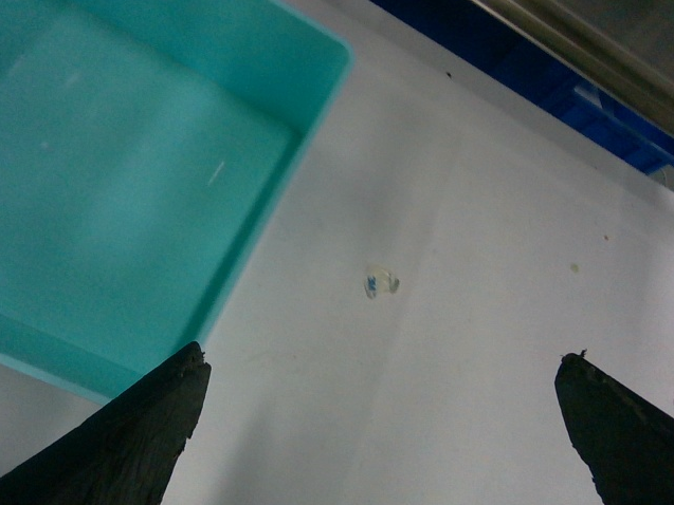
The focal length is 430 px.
1. What's the range from the camera to point (287,57), in inches?
The camera's distance to point (287,57) comes out to 11.6 in.
2. I want to know how far point (194,336) is from the camera. (Unit: inches)
Looking through the camera, point (194,336) is about 11.0 in away.
3. What depth would a depth sensor at the camera report for point (400,405), in inches?
In camera coordinates, point (400,405) has a depth of 12.0 in.
4. Camera-to-point (151,41) range, in inches?
From the viewpoint of this photo, point (151,41) is 13.1 in away.
5. How far away does point (644,212) sit from the point where this was shot, in inches?
Relative to the camera, point (644,212) sits at a depth of 17.9 in.
6. What depth does the camera see point (260,44) at, in inches?
The picture puts point (260,44) at a depth of 11.6 in.
